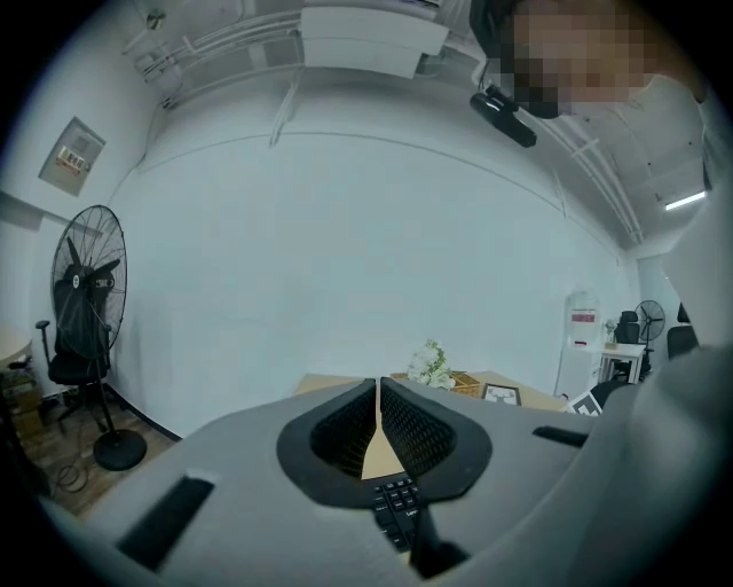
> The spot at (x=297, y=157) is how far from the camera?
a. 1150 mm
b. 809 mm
b
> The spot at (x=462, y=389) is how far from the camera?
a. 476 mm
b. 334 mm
a
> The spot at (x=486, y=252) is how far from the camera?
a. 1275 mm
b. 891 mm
b
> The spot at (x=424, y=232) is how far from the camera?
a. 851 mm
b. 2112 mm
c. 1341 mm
a
